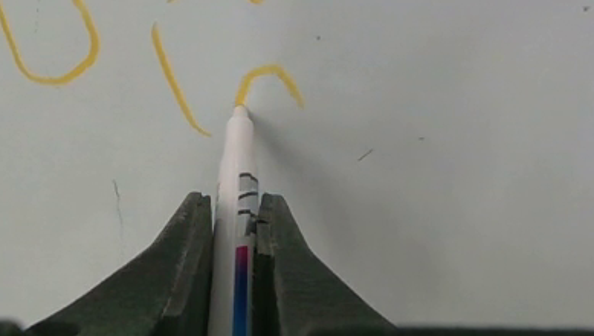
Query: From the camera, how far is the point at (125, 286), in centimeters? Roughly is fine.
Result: The point at (125, 286) sits about 9 centimeters away.
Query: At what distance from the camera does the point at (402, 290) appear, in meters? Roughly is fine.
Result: Estimated at 0.20 meters.
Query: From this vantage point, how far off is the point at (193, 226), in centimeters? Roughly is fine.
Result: I'd say 12 centimeters.
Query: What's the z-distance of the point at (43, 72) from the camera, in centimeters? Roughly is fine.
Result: Estimated at 20 centimeters.
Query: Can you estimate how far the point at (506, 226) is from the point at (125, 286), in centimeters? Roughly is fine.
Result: About 12 centimeters apart.
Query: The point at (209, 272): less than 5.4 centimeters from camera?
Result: no
